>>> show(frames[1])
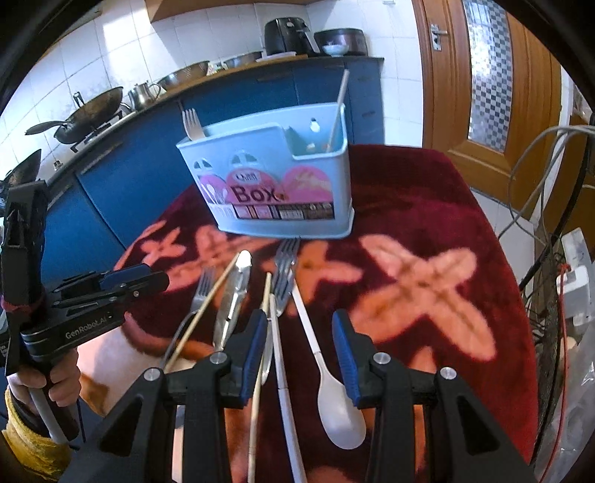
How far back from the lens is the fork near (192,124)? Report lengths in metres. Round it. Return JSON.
{"answer_m": 0.24}
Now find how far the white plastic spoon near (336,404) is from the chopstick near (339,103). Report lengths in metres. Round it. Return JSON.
{"answer_m": 0.26}
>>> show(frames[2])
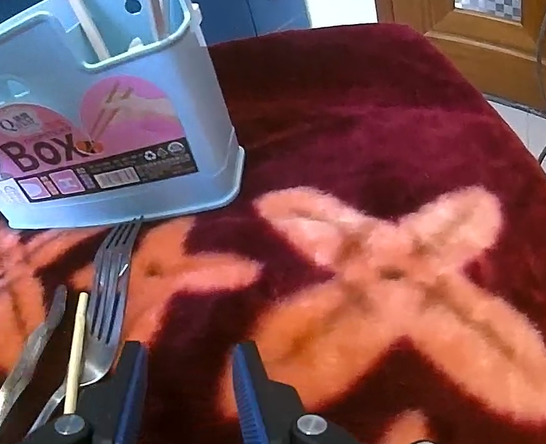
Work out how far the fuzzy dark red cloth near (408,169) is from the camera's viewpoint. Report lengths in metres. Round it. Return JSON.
{"answer_m": 0.22}
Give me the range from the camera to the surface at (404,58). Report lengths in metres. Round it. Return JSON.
{"answer_m": 0.34}
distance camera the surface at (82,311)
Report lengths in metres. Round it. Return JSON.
{"answer_m": 0.17}
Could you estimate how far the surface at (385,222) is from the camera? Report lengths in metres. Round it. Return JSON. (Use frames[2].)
{"answer_m": 0.19}
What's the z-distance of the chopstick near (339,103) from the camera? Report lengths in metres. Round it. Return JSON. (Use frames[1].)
{"answer_m": 0.19}
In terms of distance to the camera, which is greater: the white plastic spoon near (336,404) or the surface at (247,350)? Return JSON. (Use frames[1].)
{"answer": "white plastic spoon near (336,404)"}
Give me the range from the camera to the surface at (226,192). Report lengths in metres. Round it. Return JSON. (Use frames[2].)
{"answer_m": 0.23}
